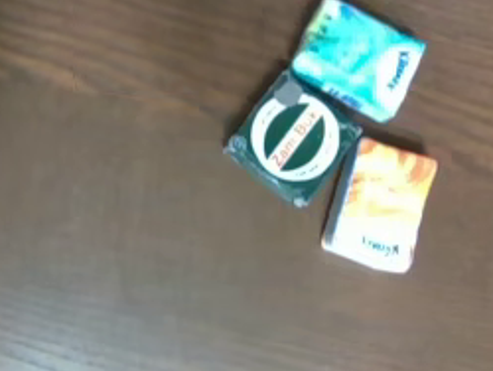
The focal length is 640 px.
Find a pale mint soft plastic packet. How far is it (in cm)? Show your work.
Pixel: (359, 58)
Edge pixels: (307, 33), (408, 86)
Apparent size = sqrt((408 - 307)^2 + (86 - 33)^2) = 114 px
Physical size ≈ 7.2 cm
Distance from the camera = focal length * physical size / apparent size = 640 * 7.2 / 114 = 40.4 cm
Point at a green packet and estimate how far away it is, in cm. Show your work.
Pixel: (298, 135)
Edge pixels: (255, 109), (334, 172)
Apparent size = sqrt((334 - 255)^2 + (172 - 109)^2) = 101 px
Physical size ≈ 6.3 cm
Distance from the camera = focal length * physical size / apparent size = 640 * 6.3 / 101 = 39.9 cm
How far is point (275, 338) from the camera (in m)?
0.416
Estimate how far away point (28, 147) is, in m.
0.413
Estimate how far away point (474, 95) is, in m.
0.441
